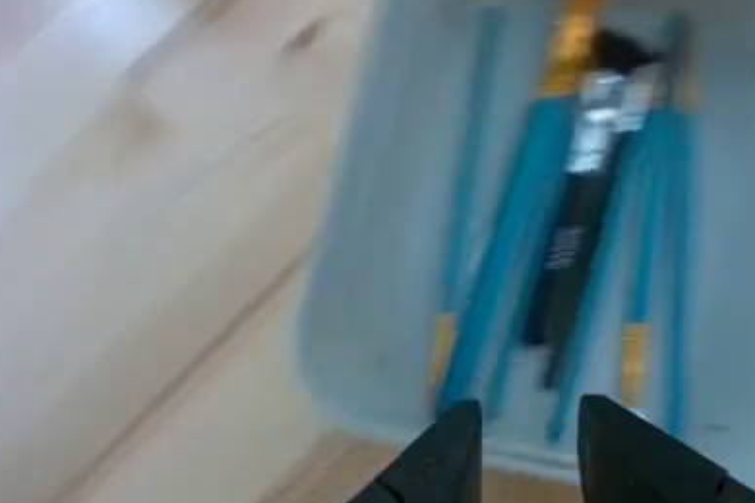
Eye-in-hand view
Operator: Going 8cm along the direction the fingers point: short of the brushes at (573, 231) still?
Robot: yes
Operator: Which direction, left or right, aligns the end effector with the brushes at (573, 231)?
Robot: Looks like right.
